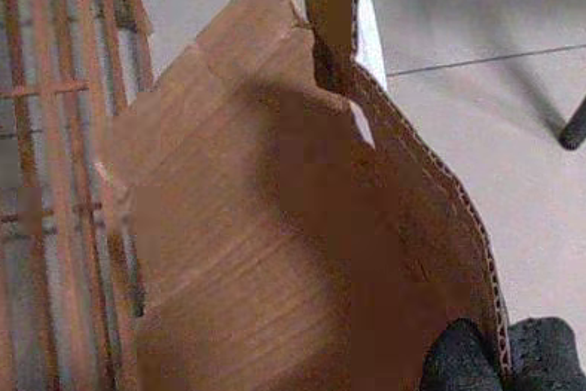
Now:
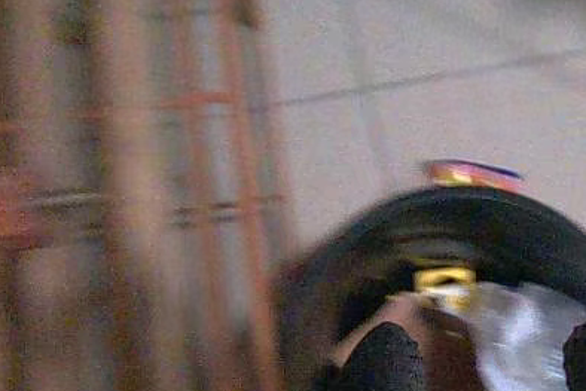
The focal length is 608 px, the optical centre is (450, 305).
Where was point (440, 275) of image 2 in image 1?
hidden
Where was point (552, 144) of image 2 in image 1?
[440, 149]
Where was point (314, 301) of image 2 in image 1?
hidden
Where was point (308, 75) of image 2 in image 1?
hidden
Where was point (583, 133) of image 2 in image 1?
[470, 138]
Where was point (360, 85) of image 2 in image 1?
hidden
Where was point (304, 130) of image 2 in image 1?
hidden
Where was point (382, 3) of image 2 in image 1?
hidden
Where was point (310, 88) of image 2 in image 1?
hidden
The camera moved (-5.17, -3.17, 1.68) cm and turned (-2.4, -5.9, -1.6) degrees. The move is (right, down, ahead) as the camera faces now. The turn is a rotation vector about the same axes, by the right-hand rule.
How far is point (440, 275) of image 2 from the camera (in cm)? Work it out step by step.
Match in image 1: hidden, so can't triangulate
Depth ≈ 56.2 cm
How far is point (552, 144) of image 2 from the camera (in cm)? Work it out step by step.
Match in image 1: (440, 149)
Lens distortion: small
With the camera's turn undone = (440, 149) rotated by (2.4, 5.9, 1.6) degrees = (508, 121)
Parallax in x = 508 - 552 = -44 px
Pixels from centre = 508 - 450 = 58 px
Depth = (focal length × move right - pixels from centre × move ahead) / parallax = (608 × (-5.17) - 58 × 1.68) / (-44) = (-3143.36 - 97.44) / (-44) = -3240.8 / (-44) = 73.7 cm
